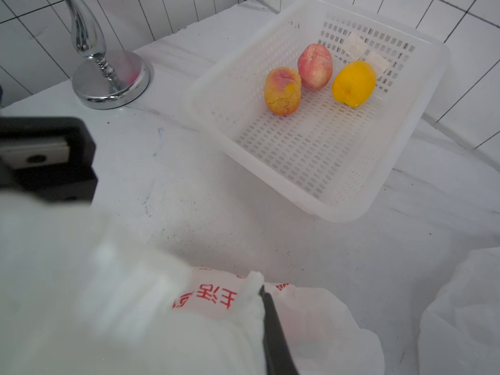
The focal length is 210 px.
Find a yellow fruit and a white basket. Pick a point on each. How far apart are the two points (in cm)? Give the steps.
Yellow fruit: at (354, 83), depth ≈ 37.0 cm
White basket: at (325, 152), depth ≈ 37.2 cm
Gap across the image ≈ 12.4 cm
Depth gap = 37.2 − 37.0 = 0.2 cm
Total distance = √(gap across the image² + depth gap²) = √(12.4² + 0.2²) = 12.4 cm
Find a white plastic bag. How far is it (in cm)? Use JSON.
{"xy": [494, 319], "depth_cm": 21.9}
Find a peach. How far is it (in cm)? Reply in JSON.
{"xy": [315, 61], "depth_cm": 38.2}
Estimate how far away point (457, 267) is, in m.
0.28
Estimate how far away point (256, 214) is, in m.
0.33
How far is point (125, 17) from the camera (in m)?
0.49
